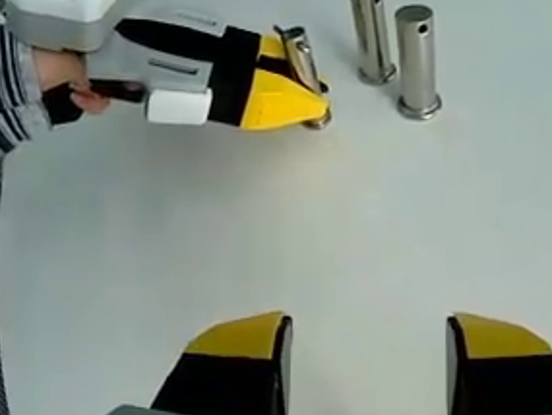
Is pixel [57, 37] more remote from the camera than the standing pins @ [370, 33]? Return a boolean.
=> False
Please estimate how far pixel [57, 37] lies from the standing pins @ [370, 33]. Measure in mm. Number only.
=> 174
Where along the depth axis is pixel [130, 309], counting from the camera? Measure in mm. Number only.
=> 201
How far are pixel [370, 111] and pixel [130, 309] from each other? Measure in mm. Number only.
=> 177
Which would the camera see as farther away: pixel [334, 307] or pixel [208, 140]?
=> pixel [208, 140]
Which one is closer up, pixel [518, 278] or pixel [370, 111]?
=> pixel [518, 278]
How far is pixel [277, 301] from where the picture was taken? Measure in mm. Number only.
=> 182
